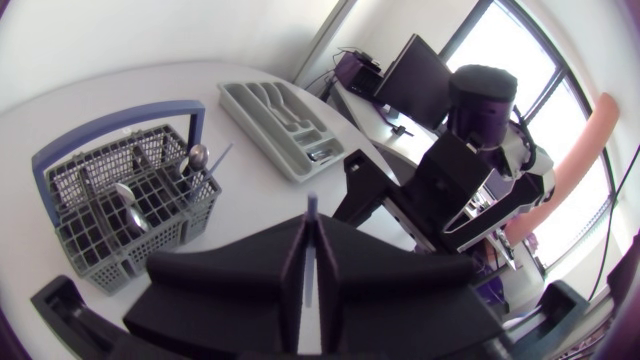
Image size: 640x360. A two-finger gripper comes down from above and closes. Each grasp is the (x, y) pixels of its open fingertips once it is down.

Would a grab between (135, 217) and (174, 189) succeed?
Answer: No

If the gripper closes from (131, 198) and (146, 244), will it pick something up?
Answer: No

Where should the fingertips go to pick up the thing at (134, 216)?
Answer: [[122, 224], [154, 220]]

